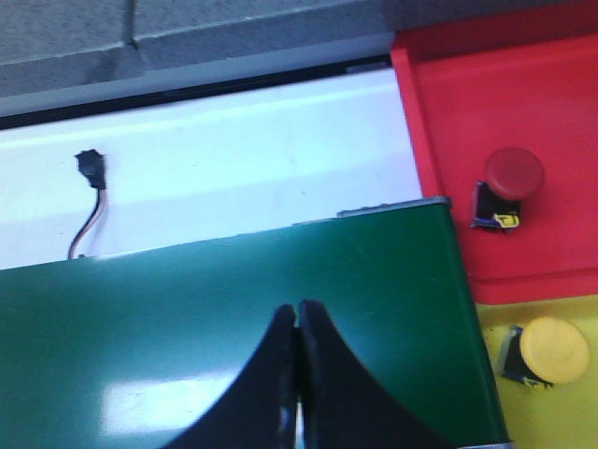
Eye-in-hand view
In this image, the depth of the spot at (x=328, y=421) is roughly 6.6 centimetres.
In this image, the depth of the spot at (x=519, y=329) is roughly 31.4 centimetres.
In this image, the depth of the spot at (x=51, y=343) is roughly 31.8 centimetres.
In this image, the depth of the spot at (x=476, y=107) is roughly 41.4 centimetres.
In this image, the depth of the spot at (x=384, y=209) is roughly 31.7 centimetres.
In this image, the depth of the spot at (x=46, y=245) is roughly 42.1 centimetres.
